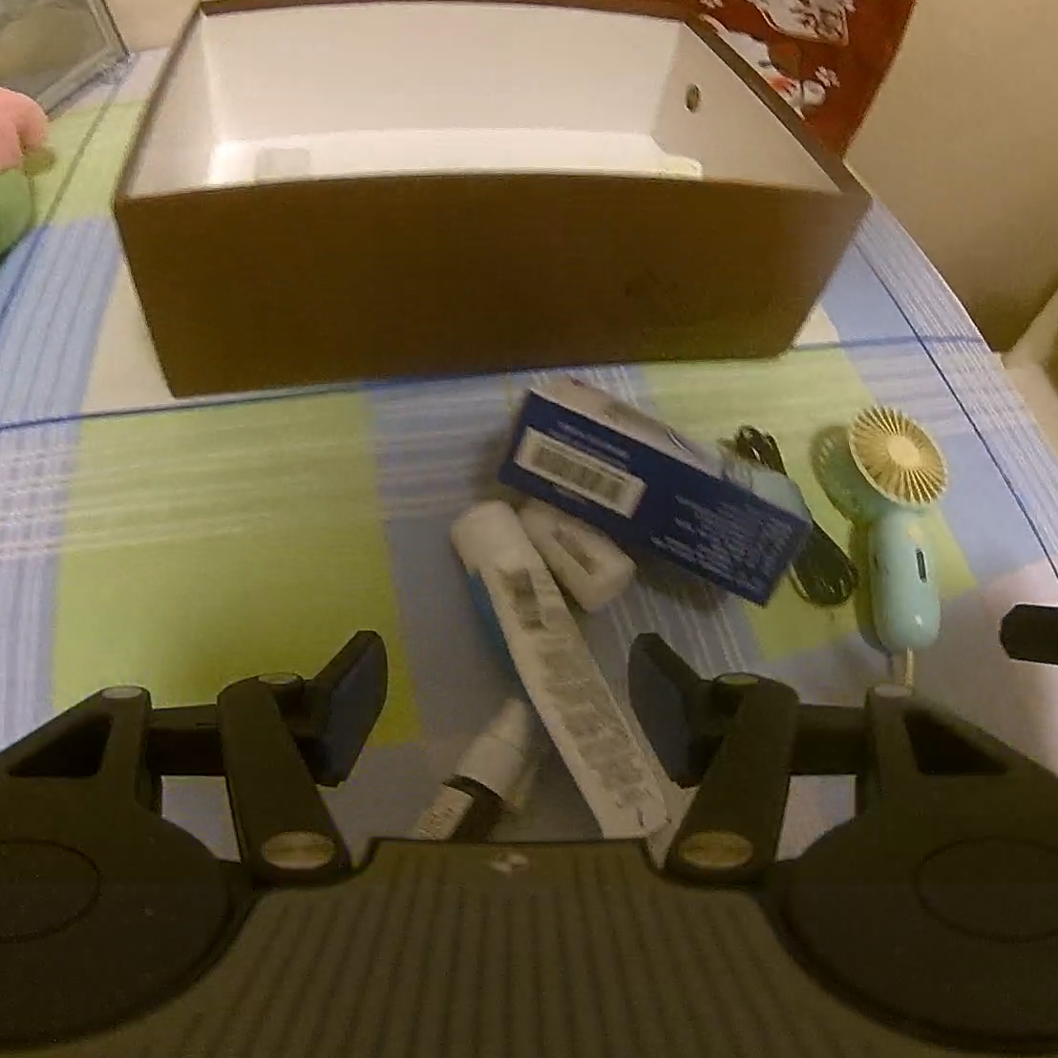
If you ran np.fliplr on the photo, which side would the blue carton seen at <730, 520> appear on, right or left?
=> Left.
If a list named the small white bottle seen at <582, 555> as the bulky one and the blue carton seen at <730, 520> as the compact one, would the list contain an error?
=> Yes.
Which way should the blue carton seen at <730, 520> slide to get farther from the centre of the photo, right or left?
=> Right.
Which would be harder to squeeze onto a nearly full shelf, the small white bottle seen at <582, 555> or the blue carton seen at <730, 520>?
=> The blue carton.
